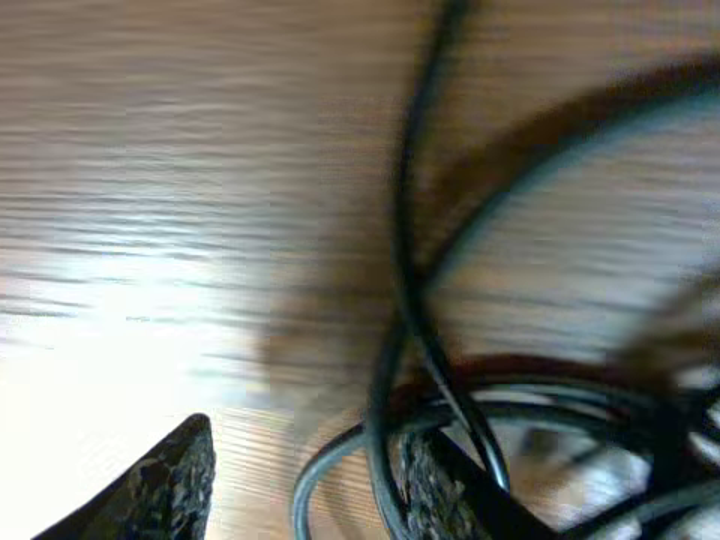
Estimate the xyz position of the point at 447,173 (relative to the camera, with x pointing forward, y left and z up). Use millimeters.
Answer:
(72, -12, 14)

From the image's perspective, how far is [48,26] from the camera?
0.235 feet

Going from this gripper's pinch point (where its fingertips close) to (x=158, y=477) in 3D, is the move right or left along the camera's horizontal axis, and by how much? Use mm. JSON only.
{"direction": "left", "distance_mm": 19}

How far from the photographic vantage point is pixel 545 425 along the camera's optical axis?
0.087m

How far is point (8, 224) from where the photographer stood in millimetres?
93

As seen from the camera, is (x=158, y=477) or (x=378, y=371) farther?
(x=378, y=371)

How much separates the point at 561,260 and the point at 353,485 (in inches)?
2.65

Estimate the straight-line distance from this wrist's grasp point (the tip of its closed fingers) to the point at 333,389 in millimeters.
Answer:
11

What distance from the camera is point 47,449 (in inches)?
5.17

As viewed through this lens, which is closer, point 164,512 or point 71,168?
point 164,512

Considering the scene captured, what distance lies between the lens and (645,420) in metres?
0.084

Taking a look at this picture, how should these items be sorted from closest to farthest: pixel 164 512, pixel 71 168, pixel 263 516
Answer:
pixel 164 512, pixel 71 168, pixel 263 516

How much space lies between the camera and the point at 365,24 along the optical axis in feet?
0.210

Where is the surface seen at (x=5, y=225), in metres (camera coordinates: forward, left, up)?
(0.093, 0.073, 0.009)

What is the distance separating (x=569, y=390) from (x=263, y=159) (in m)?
0.063

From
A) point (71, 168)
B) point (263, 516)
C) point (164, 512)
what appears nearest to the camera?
point (164, 512)

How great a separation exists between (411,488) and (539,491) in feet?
0.081

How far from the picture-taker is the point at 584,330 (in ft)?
0.259

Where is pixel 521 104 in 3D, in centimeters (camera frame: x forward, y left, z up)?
(6.6, -2.1, 2.2)

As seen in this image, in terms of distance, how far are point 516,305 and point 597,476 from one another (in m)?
0.039

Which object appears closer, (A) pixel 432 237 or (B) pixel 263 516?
(A) pixel 432 237

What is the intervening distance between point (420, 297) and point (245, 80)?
0.043 metres

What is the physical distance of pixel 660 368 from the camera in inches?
3.12

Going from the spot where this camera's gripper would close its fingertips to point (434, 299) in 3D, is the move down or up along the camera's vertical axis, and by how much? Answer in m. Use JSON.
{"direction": "up", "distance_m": 0.029}

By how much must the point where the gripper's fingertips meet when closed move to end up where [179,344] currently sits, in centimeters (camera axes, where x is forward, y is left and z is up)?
(0.5, 2.9, 1.8)

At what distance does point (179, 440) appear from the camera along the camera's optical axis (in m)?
0.077

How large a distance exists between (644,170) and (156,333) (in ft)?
0.297
